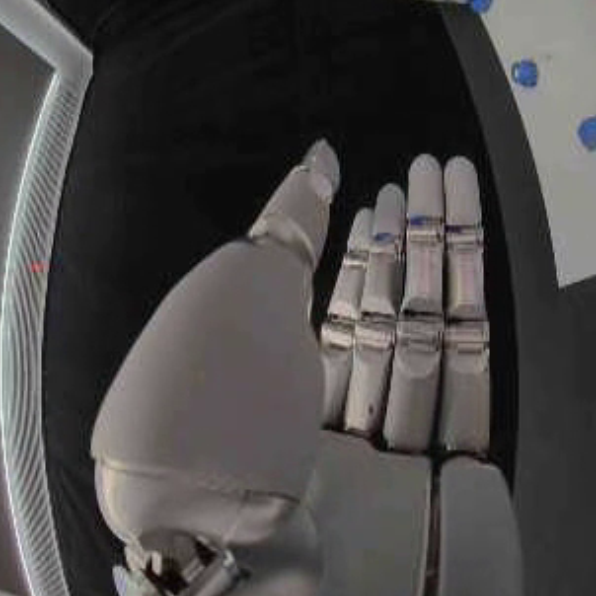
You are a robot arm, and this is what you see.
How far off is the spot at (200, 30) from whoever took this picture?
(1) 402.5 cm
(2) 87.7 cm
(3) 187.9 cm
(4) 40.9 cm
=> 2
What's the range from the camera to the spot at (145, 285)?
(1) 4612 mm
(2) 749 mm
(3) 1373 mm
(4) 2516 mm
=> 2
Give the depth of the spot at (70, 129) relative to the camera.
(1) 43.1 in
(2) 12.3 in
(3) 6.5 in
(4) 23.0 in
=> 1
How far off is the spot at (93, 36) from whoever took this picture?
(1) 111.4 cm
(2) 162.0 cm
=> 1
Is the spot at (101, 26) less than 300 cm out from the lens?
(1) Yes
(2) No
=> 1
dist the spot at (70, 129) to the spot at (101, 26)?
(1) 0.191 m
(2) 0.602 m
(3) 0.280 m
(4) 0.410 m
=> 2
